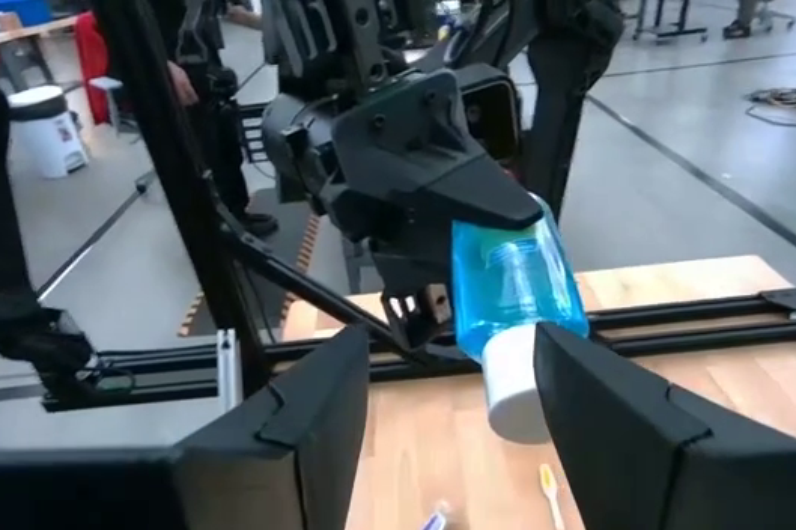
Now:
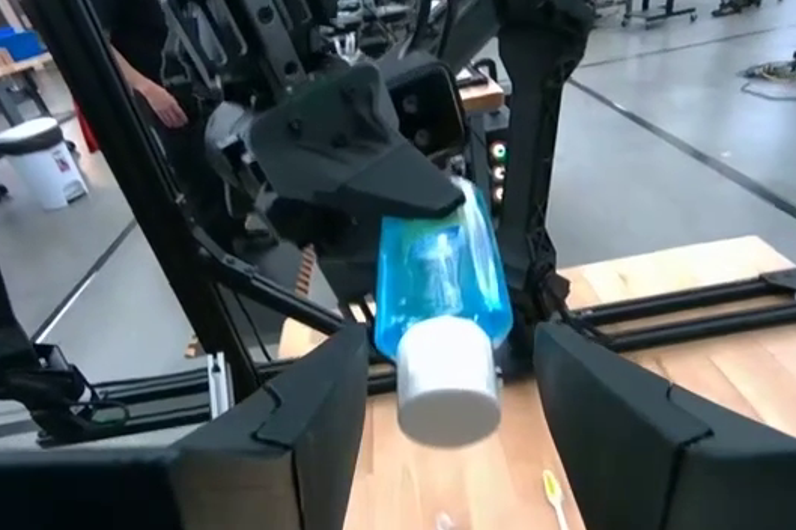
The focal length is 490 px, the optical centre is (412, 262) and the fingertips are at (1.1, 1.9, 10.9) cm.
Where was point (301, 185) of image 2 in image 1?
[377, 182]
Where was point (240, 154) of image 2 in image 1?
[305, 144]
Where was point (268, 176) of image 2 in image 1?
[344, 170]
